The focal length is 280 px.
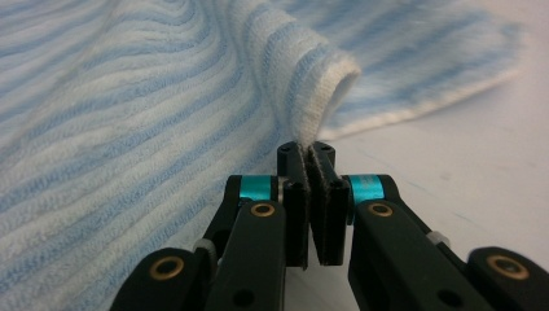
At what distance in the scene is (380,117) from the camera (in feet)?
0.433

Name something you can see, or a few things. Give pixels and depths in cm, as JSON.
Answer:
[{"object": "towel", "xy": [130, 97], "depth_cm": 13.2}]

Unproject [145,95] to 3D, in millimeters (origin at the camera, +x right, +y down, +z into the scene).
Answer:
(-61, -28, 133)

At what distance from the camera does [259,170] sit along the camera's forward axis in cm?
10.0

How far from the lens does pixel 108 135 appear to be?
0.398ft

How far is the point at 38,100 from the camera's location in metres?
0.130

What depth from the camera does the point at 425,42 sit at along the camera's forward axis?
0.532ft

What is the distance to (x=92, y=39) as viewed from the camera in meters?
0.154

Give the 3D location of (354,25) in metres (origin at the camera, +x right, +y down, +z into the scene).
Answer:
(0.048, -0.078, 0.168)

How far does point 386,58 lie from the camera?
0.153 m

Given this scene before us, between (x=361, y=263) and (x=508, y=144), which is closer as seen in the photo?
(x=361, y=263)

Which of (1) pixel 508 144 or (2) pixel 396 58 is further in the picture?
(2) pixel 396 58

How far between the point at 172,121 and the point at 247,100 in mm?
32

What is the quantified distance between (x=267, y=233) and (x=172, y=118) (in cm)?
7.5

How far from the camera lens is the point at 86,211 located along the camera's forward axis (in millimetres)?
104

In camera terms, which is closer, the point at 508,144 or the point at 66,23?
the point at 508,144

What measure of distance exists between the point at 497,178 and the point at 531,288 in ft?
0.283

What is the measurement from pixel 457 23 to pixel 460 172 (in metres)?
0.110
